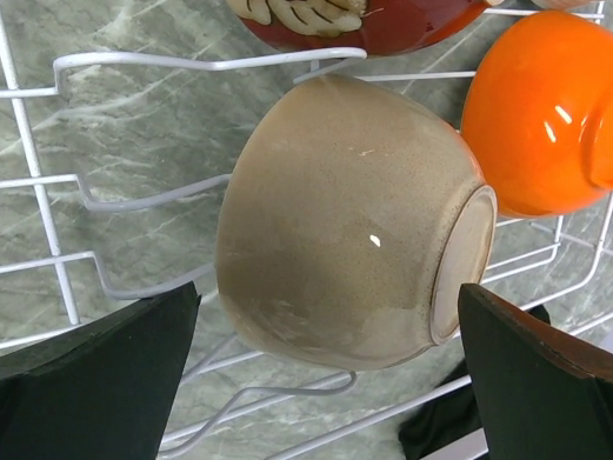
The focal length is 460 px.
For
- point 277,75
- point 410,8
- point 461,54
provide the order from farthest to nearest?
point 461,54 > point 277,75 > point 410,8

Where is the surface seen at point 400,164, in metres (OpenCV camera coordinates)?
(0.028, -0.020, 0.137)

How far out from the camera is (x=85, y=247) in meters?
0.207

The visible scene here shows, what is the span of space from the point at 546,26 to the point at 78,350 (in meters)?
0.245

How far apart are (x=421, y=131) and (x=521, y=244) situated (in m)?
0.235

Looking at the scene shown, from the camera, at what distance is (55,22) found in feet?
0.572

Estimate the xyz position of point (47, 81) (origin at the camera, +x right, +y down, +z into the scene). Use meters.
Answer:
(-0.097, -0.056, 0.180)

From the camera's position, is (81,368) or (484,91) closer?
(81,368)

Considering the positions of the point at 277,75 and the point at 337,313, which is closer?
the point at 337,313

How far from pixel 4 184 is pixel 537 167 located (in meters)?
0.225

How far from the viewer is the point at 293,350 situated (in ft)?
0.506

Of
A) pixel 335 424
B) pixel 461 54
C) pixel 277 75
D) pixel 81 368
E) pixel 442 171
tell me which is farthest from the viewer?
pixel 335 424

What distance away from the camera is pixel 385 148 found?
0.455 ft

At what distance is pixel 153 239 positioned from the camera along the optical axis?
21.9 cm

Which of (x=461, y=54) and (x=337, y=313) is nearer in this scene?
(x=337, y=313)

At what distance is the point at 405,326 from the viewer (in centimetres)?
14.1

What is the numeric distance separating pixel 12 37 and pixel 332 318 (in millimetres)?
150

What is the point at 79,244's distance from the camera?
20.6 centimetres

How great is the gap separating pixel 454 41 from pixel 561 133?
80mm

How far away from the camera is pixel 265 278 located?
0.467ft

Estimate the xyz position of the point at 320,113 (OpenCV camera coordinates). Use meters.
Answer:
(0.005, -0.036, 0.145)

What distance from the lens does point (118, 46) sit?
185 mm

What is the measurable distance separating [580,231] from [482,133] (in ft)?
0.662
